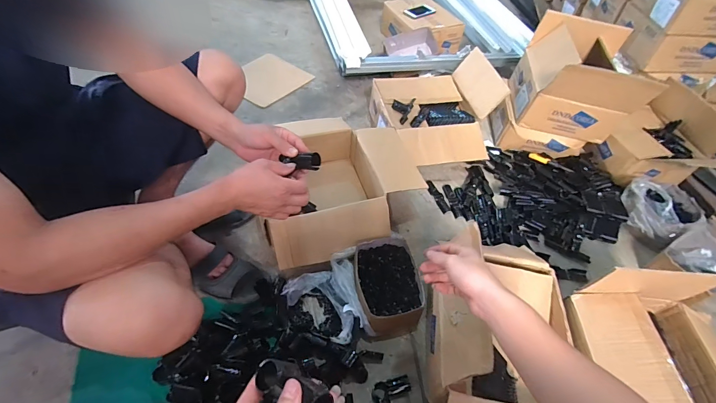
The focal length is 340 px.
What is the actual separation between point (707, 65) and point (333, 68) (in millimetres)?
1351

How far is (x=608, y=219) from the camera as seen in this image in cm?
103.3

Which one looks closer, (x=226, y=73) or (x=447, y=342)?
(x=447, y=342)

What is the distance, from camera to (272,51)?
1541mm

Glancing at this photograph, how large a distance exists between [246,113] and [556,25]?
43.06 inches

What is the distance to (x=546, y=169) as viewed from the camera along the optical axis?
1131 millimetres

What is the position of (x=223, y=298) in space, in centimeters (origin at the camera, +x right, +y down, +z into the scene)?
(-31.0, 22.5, 81.0)

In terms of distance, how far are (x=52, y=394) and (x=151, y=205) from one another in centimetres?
52.1

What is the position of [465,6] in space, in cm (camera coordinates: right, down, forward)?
(55.2, -99.6, 175.1)

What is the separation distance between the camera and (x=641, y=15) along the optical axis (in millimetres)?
1179

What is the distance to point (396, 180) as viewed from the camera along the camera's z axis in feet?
3.149

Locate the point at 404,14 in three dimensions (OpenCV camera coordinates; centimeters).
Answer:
(21.6, -84.8, 157.0)

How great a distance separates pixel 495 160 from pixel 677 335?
683mm

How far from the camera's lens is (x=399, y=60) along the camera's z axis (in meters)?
1.300

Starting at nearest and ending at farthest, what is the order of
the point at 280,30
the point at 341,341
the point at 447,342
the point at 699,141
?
the point at 447,342 < the point at 341,341 < the point at 699,141 < the point at 280,30

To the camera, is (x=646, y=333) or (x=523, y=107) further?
(x=523, y=107)

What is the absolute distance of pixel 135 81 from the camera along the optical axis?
0.667 m

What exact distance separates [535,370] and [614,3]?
155.4cm

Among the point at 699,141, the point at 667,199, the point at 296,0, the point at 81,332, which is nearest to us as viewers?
the point at 81,332

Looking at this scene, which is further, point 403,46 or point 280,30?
point 280,30

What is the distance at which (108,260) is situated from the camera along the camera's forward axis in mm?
486

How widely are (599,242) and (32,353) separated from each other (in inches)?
56.79

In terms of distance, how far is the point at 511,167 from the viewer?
3.846 feet
